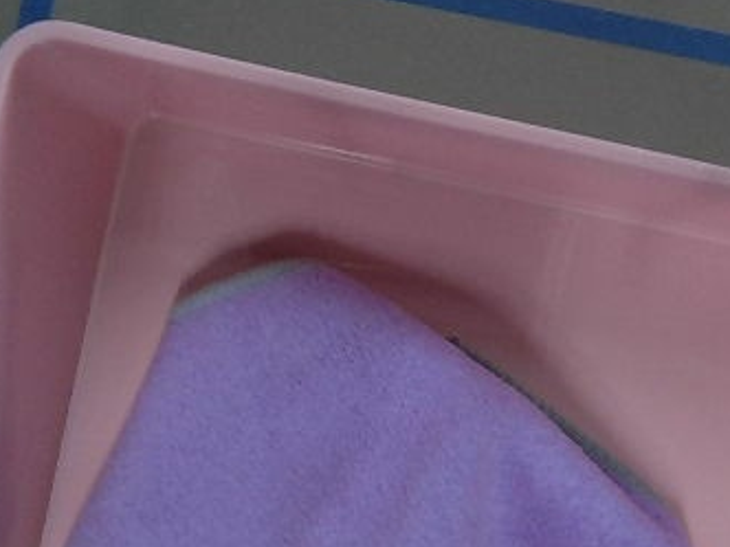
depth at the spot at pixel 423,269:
33 centimeters
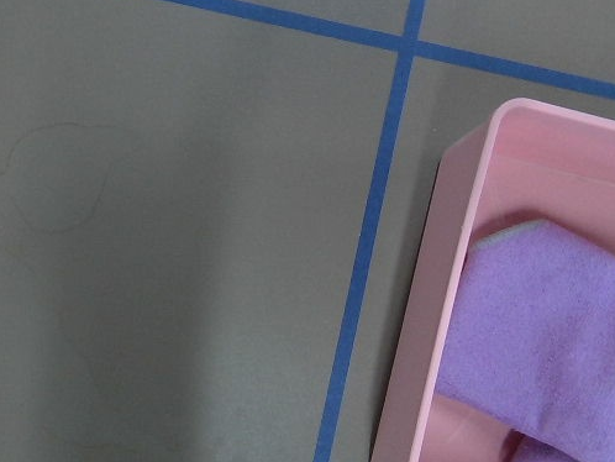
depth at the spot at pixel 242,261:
36 centimeters
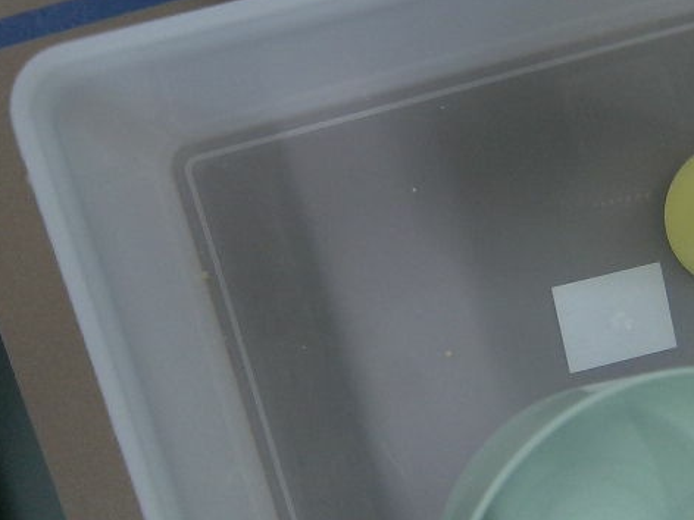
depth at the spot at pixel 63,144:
17 centimeters
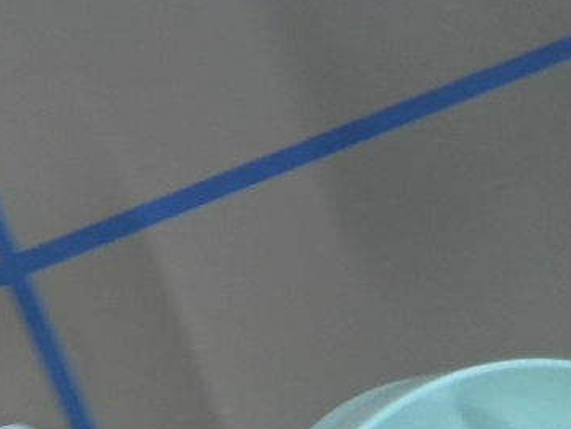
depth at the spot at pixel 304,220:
33 centimeters
